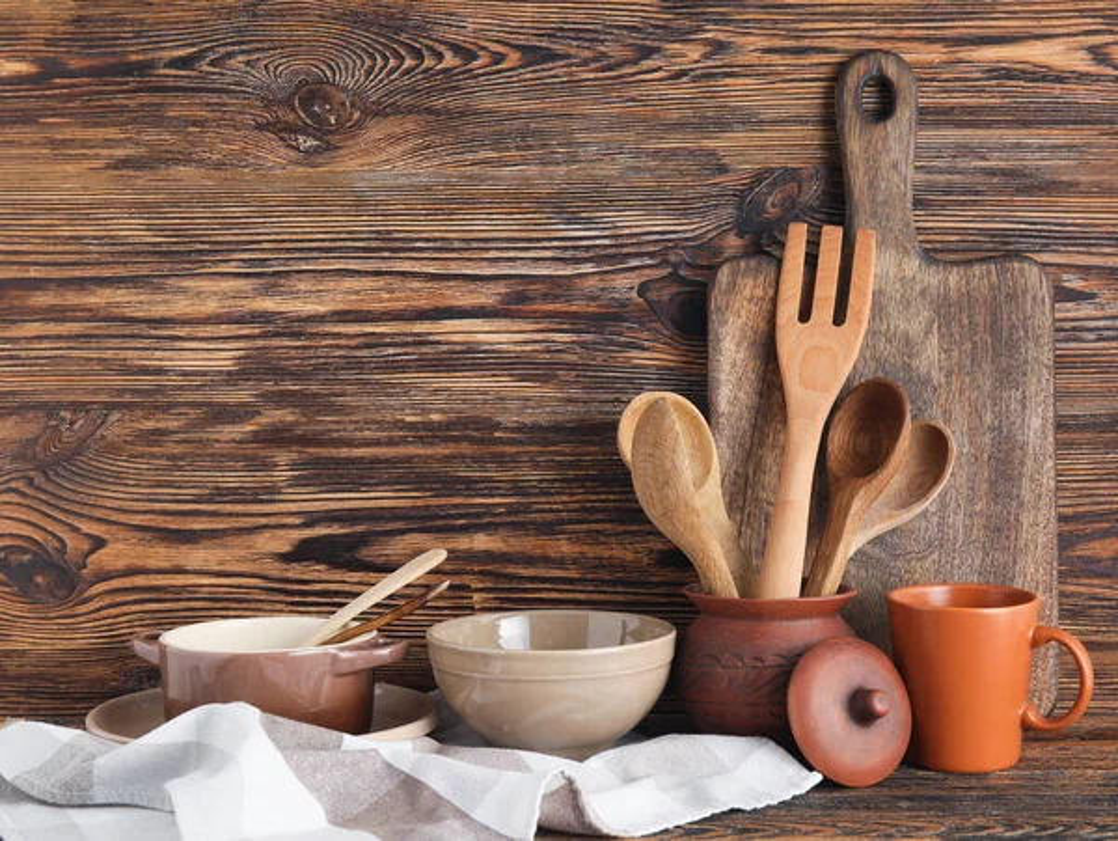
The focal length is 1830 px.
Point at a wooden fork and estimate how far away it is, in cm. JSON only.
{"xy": [811, 386], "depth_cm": 104.6}
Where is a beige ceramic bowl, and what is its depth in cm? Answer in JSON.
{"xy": [552, 675], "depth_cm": 96.2}
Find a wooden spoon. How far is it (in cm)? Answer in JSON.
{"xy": [858, 470], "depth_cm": 105.1}
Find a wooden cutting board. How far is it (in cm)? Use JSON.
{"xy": [938, 366], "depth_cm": 107.7}
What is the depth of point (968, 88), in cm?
110.0
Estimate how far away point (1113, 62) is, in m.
1.102
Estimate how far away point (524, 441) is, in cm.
110.9
